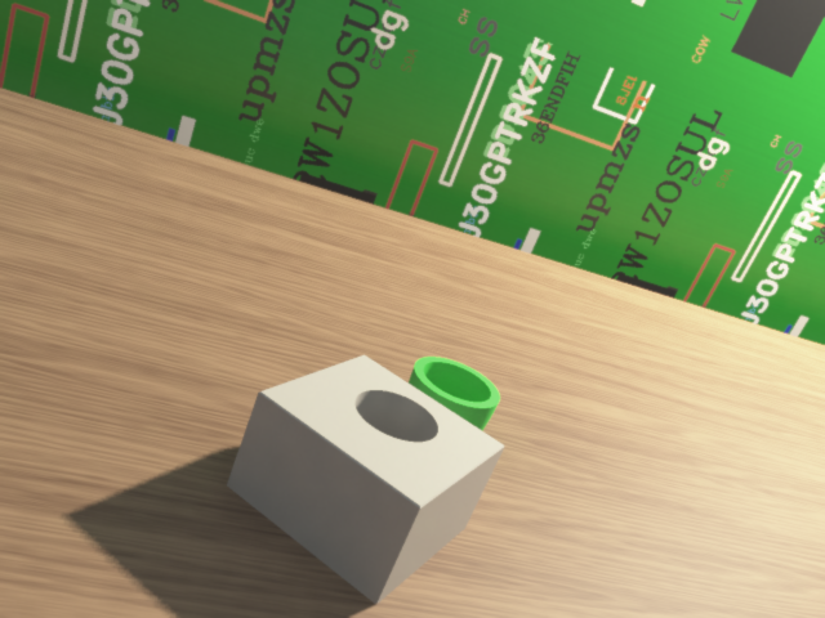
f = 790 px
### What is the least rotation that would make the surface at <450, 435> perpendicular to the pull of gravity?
About 0°.

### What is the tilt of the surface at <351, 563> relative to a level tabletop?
About 90°.

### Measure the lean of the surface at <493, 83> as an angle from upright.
About 0°.

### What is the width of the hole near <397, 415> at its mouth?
About 3.1 centimeters.

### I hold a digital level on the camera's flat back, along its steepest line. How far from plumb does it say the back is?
About 21°.

